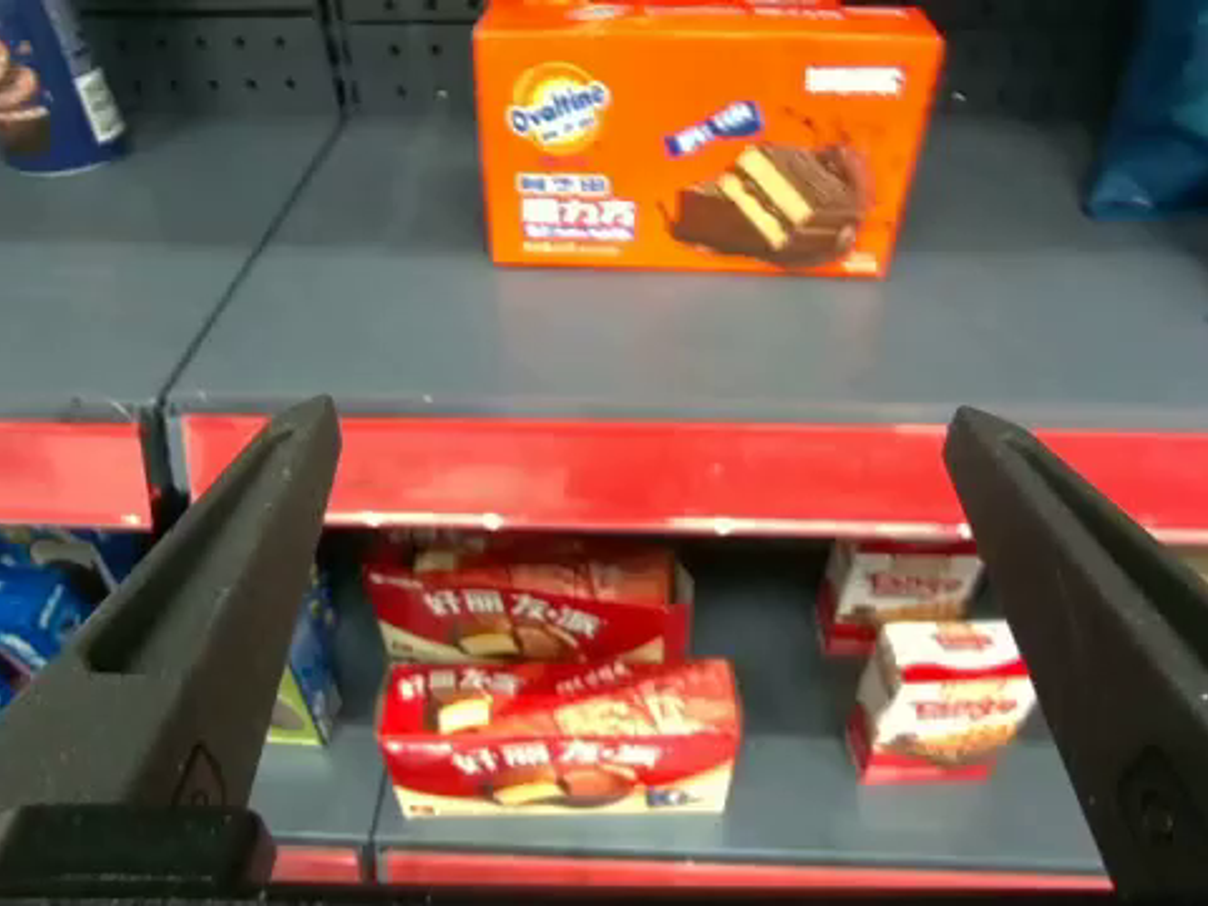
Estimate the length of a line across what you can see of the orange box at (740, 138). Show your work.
Actual size ≈ 18.1 cm
Edge pixels: (479, 138), (919, 138)
Size in the image = 919 - 479 = 440 px
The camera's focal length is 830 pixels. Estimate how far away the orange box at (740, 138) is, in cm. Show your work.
Distance = focal length × actual size / size in the image = 830 × 18.1 / 440 = 34.1 cm
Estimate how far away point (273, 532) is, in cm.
9.8
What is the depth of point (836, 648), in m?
0.69
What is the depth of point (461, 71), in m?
0.50
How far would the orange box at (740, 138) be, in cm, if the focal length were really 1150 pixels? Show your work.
Distance = focal length × actual size / size in the image = 1150 × 18.1 / 440 = 47.3 cm
